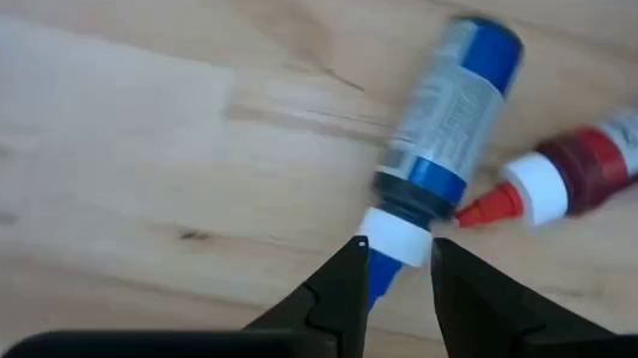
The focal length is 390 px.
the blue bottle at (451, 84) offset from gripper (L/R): 0.021 m right
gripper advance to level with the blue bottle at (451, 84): 0.053 m
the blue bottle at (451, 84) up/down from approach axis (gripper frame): 0.041 m up
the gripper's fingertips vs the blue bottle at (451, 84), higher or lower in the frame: lower
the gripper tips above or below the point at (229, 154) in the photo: below
